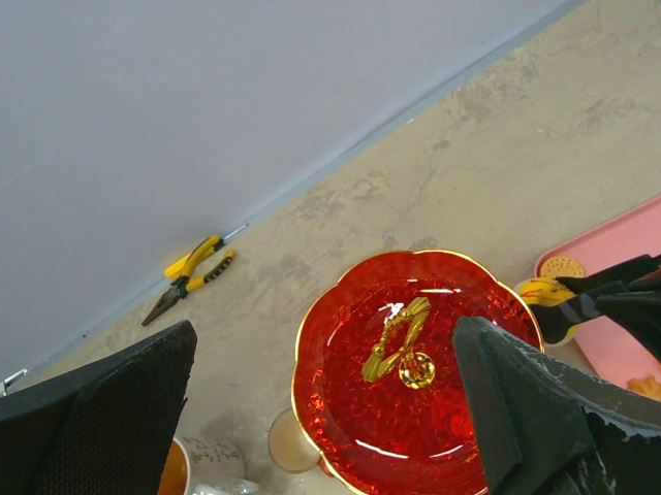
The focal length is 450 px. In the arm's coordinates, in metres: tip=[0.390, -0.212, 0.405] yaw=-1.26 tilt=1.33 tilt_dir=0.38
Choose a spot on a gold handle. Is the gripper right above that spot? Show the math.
Gold handle: pixel (414, 363)
Where the gripper would land: (400, 403)
Offset right in the image ~ 0.011 m
Offset up in the image ~ 0.025 m
Image right, in the arm's axes = (cos(yaw), sin(yaw)) = (cos(-1.26), sin(-1.26)) = (0.306, -0.952)
Image up, in the arm's axes = (-sin(yaw), cos(yaw)) = (0.952, 0.306)
Move = offset right * image right + offset up * image up = 0.011 * (0.306, -0.952) + 0.025 * (0.952, 0.306) = (0.027, -0.003) m
Goal = tip + move = (0.390, -0.212) + (0.027, -0.003) = (0.417, -0.215) m
Distance to move = sqrt(0.027**2 + (-0.003)**2) = 0.027 m
Lined up (within 0.02 m)? 0.027 >= 0.02, so no
